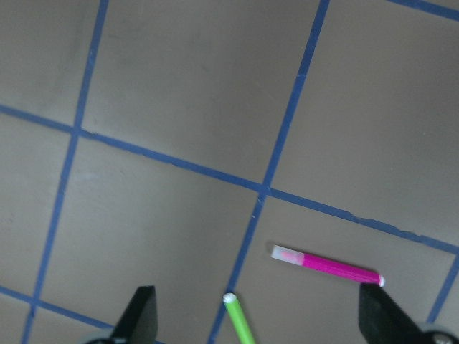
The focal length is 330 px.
Please say distance from gripper finger tip until the green pen at pixel (230, 300). Report lengths in metres. Use a full sentence. The green pen at pixel (230, 300) lies roughly 0.263 m from the fingertips.
Measure the gap from the fingertips to the pink pen at pixel (313, 261). Report lengths in metres. Use a full sentence. The pink pen at pixel (313, 261) sits 0.251 m from the gripper's fingertips.
